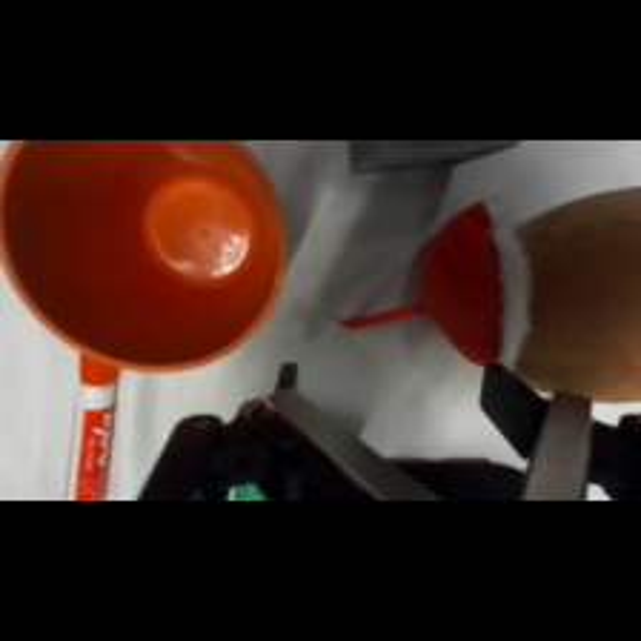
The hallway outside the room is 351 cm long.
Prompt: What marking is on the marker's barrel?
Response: Printed lettering

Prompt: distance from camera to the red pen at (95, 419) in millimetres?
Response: Roughly 178 mm from the viewpoint.

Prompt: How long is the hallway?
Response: The hallway is 351 cm long.

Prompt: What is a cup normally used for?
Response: A cup is normally used for holding drinks.

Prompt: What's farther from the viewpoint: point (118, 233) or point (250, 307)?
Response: It's point (118, 233).

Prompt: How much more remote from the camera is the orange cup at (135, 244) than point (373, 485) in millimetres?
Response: By about 86 mm.

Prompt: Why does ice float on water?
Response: Ice floats because it is less dense than liquid water.

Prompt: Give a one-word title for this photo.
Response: Tabletop

